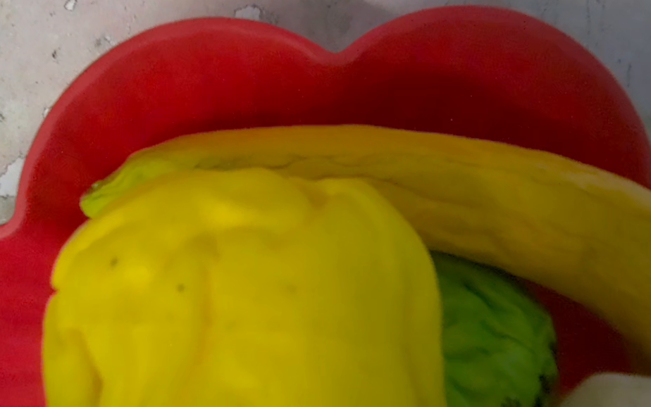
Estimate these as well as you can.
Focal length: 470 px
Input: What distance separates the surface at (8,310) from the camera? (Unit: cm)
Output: That's 12.0 centimetres.
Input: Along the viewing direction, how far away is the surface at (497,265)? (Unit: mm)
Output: It's about 119 millimetres away.
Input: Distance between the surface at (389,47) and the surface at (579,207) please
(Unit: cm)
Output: They're about 5.4 centimetres apart.
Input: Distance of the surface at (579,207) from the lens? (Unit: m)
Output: It's 0.111 metres away.
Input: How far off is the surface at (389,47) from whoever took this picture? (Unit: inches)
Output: Around 4.8 inches.
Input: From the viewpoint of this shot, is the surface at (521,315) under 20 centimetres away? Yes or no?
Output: yes
